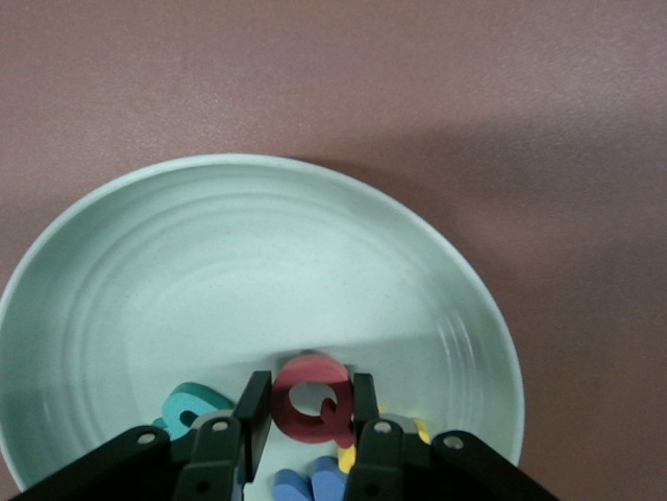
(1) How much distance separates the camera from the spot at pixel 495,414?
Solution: 149 mm.
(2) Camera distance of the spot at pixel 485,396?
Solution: 151 mm.
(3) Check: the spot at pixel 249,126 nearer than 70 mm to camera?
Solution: No.
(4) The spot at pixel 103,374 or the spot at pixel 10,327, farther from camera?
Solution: The spot at pixel 103,374.
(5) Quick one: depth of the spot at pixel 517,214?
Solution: 153 mm.
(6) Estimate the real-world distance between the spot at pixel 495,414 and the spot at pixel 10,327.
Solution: 181 mm.
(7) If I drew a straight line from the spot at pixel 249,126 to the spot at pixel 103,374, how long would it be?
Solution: 120 mm.
